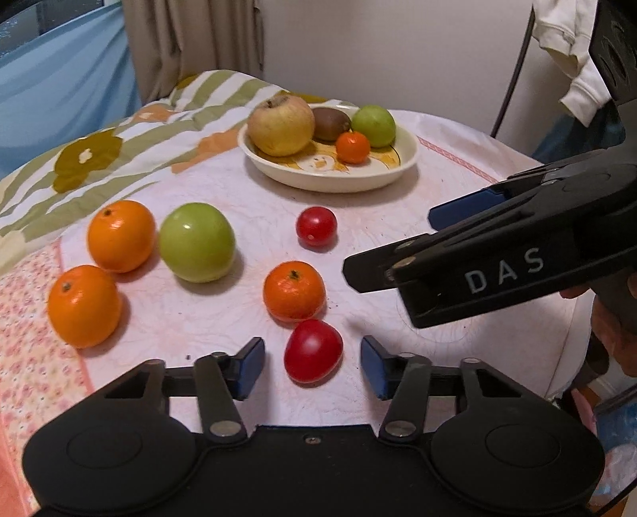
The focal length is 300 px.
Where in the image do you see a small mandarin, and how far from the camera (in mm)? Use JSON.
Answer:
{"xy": [293, 291], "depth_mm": 168}

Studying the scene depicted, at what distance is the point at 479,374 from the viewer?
0.087m

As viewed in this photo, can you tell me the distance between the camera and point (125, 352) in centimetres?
16.3

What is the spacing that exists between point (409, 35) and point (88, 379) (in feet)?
3.674

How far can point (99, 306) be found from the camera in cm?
15.2

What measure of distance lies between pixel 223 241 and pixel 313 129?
0.182 m

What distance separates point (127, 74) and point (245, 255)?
55.10 inches

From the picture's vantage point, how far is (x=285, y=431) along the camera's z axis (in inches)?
2.43

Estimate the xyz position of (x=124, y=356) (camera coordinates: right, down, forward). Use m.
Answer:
(-0.123, 0.053, 0.161)

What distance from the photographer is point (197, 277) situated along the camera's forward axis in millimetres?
180

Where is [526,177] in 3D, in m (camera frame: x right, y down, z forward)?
(0.115, -0.053, 0.123)

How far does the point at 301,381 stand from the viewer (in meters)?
0.151

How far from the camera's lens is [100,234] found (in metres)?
0.175

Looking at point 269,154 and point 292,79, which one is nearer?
point 269,154

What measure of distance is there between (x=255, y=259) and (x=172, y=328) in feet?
0.259

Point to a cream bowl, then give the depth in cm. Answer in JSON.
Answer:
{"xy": [402, 167], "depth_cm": 24.9}

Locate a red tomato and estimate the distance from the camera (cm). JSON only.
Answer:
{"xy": [313, 350], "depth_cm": 15.1}

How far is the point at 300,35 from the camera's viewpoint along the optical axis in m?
0.960

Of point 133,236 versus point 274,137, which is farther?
point 274,137

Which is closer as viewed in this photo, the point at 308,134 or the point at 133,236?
the point at 133,236

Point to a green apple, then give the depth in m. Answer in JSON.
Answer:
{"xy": [197, 247], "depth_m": 0.172}
